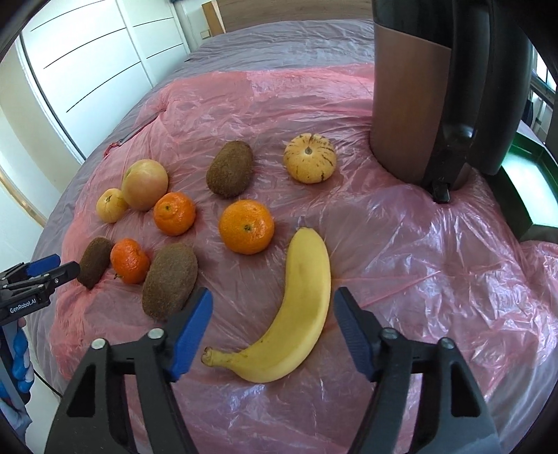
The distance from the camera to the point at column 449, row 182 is 15.7cm.
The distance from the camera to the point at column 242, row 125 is 25.8cm.
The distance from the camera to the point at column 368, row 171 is 20.2cm.
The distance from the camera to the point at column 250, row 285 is 16.8cm.
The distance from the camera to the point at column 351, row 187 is 18.5cm.
